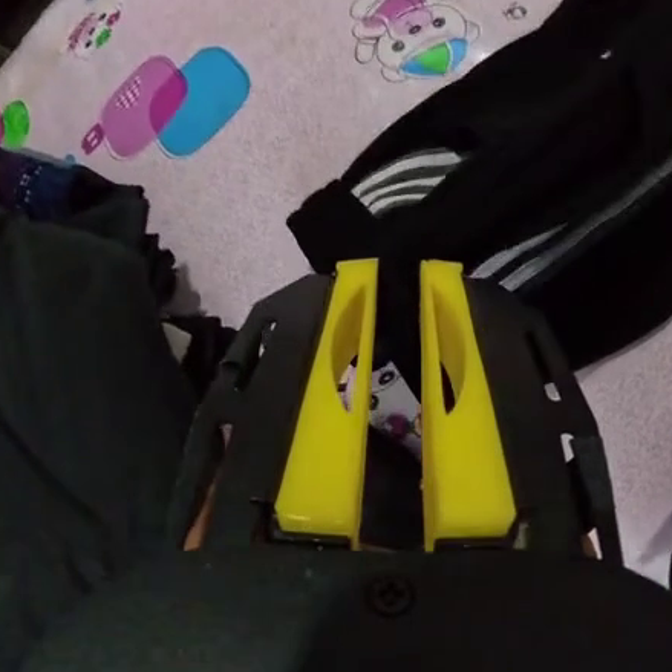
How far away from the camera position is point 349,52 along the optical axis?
32.3 centimetres

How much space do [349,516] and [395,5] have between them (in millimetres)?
406

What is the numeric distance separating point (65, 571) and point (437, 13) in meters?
0.464

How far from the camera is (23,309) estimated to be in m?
0.184

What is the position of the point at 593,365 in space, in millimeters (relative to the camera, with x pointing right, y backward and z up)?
(177, -267, -25)

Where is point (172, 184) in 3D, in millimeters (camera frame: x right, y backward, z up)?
(-159, -379, 139)

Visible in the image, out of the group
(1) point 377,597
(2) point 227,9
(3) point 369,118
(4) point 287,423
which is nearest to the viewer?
(1) point 377,597

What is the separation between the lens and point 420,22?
30.2 centimetres

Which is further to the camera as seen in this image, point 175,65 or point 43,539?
point 175,65

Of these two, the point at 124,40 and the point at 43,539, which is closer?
the point at 43,539

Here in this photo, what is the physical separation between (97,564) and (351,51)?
0.406 m

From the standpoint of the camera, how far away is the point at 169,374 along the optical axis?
229mm

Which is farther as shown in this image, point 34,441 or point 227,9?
point 227,9

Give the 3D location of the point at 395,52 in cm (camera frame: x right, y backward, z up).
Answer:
(4.7, -31.0, 23.7)

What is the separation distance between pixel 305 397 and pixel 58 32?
0.720 m

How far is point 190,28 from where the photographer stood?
1.255 ft

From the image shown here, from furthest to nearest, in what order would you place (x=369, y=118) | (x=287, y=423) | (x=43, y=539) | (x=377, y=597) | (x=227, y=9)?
(x=227, y=9) → (x=369, y=118) → (x=43, y=539) → (x=287, y=423) → (x=377, y=597)

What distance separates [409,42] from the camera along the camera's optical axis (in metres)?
0.306

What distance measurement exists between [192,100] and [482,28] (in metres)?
0.285

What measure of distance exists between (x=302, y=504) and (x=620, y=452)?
0.938 feet

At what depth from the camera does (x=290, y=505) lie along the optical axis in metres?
0.069

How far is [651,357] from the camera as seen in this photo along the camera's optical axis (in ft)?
0.832

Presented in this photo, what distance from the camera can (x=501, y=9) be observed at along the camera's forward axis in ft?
0.916
